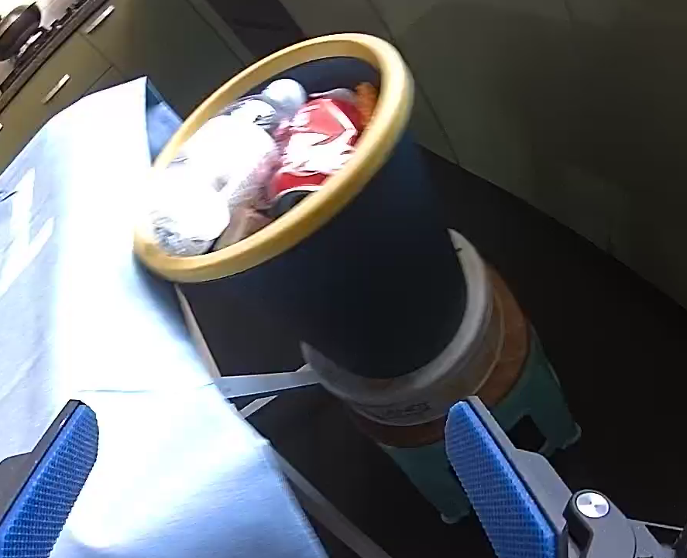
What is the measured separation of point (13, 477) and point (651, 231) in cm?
74.4

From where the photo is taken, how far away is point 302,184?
11.72 inches

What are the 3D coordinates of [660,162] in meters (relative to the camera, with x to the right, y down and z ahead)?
(0.390, -0.137, 0.472)

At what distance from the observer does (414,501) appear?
74.8 cm

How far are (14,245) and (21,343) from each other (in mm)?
176

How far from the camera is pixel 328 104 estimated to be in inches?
13.56

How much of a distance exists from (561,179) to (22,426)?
30.50 inches

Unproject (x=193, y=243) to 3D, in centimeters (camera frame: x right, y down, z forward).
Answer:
(-9.2, -2.2, 28.3)

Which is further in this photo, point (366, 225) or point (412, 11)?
point (412, 11)

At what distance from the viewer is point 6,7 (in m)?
1.573

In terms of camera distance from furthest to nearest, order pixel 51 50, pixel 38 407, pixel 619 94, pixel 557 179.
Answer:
pixel 51 50, pixel 557 179, pixel 619 94, pixel 38 407

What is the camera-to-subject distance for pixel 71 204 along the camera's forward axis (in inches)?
12.71

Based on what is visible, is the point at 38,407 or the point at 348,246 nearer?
the point at 38,407

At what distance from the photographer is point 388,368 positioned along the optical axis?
451 millimetres

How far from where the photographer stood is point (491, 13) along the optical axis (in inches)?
20.39

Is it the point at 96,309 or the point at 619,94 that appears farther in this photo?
the point at 619,94

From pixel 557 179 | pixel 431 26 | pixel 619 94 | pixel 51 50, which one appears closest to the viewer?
pixel 619 94

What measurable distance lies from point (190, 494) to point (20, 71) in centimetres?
195.5

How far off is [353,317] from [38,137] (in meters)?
0.449

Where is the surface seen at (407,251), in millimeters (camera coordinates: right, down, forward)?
(48, -20, 349)

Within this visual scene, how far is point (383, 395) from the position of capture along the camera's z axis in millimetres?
462

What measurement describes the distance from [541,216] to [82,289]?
2.881 feet

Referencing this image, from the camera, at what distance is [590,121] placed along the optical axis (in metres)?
0.534
